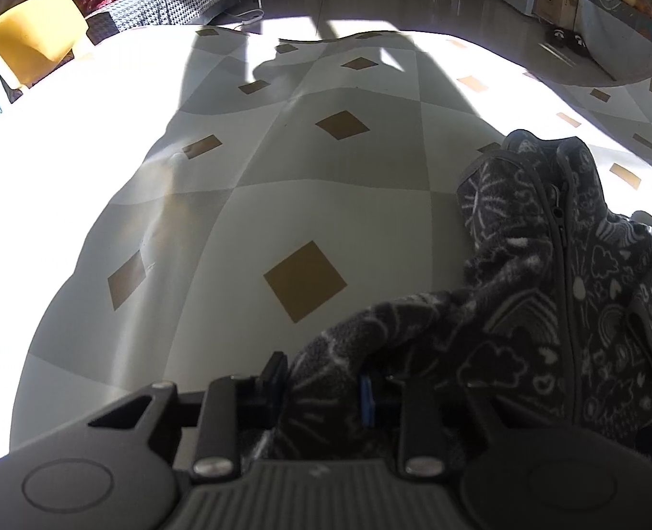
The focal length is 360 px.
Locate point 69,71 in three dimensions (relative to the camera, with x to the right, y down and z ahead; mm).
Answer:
(-400, -316, 405)

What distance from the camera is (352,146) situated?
0.997 ft

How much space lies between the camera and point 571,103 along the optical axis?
1.405 feet

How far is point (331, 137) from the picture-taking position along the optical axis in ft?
1.03

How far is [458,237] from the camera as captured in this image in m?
0.24

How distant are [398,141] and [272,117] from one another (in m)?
0.15

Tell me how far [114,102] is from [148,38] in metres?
0.22

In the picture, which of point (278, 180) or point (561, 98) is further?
point (561, 98)

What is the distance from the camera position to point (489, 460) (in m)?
0.06

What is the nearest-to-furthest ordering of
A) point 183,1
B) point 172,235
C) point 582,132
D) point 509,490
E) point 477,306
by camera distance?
point 509,490
point 477,306
point 172,235
point 582,132
point 183,1

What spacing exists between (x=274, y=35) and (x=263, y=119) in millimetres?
1051

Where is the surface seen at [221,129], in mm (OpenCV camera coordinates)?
(-114, -151, 371)

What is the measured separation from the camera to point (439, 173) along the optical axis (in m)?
0.28

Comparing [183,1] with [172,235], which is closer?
[172,235]

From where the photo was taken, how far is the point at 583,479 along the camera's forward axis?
48 millimetres

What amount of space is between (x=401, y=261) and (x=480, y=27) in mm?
1826

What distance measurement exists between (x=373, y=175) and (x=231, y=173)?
0.404ft

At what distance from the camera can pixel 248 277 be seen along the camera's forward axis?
227 millimetres

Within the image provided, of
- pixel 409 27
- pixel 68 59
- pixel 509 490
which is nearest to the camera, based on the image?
pixel 509 490

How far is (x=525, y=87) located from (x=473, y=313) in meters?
0.44

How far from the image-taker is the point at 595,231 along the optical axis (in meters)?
0.21

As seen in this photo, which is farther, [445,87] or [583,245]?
[445,87]

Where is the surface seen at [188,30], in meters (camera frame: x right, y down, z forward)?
(-0.247, -0.438, 0.531)
